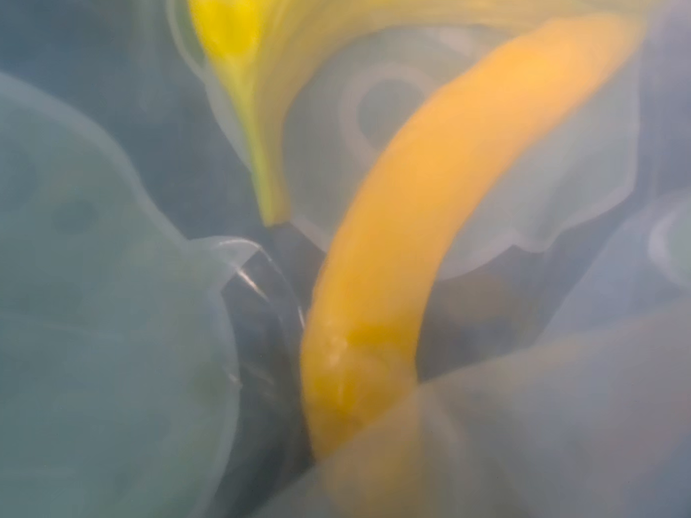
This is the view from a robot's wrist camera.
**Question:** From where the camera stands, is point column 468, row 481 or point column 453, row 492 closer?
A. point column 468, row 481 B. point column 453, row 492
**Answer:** B

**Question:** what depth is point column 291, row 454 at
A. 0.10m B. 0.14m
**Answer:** A

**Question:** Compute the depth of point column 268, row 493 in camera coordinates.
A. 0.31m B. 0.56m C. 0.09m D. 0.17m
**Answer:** C

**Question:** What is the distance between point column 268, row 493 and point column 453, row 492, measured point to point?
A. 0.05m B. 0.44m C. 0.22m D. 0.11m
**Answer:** A

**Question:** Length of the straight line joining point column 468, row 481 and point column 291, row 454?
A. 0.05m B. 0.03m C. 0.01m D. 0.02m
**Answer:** A

